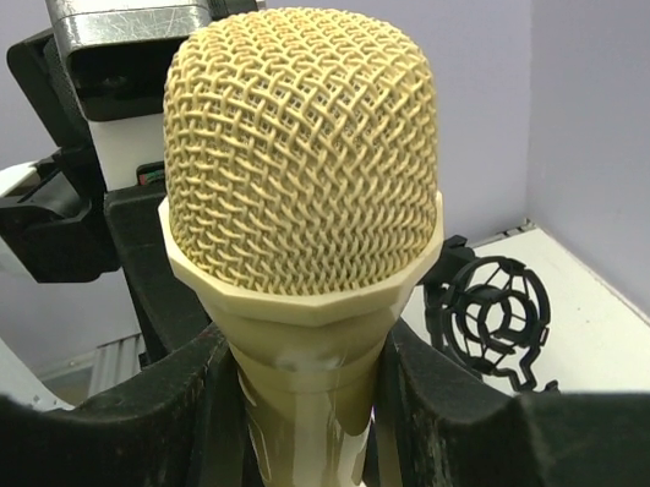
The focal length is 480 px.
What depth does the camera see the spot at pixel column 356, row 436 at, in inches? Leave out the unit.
4.7
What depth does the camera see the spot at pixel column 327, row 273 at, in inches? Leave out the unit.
3.1
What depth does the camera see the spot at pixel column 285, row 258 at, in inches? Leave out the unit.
3.0
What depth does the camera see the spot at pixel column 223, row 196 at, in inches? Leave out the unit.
3.0
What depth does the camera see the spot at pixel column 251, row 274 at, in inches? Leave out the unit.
3.1
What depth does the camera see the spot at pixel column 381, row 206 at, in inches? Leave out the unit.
3.1
